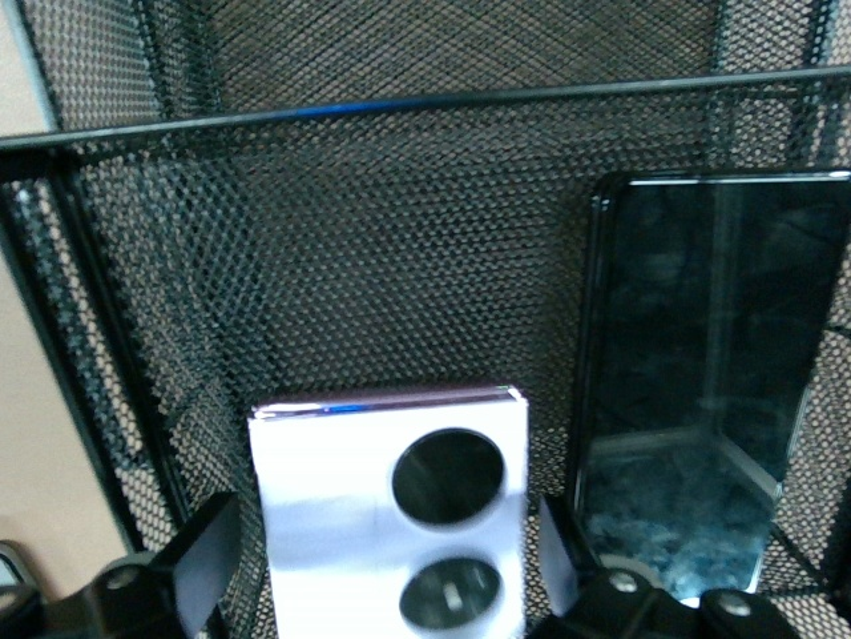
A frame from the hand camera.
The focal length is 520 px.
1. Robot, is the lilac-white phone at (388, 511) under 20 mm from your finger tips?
Yes
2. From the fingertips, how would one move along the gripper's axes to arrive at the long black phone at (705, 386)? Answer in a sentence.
The fingertips will meet the long black phone at (705, 386) after a gripper-frame move of 92 mm right, 42 mm up and 9 mm back.
